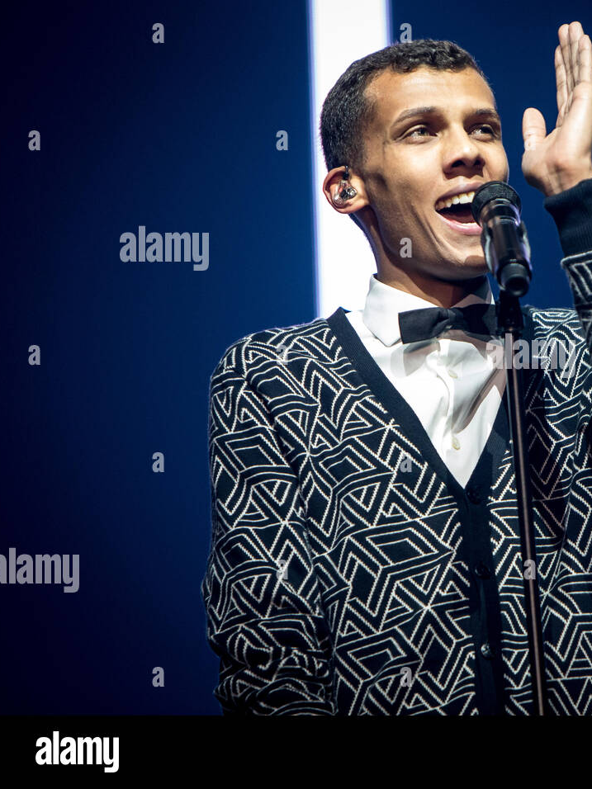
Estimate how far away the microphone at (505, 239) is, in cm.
318.5
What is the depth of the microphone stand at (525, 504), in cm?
312.1
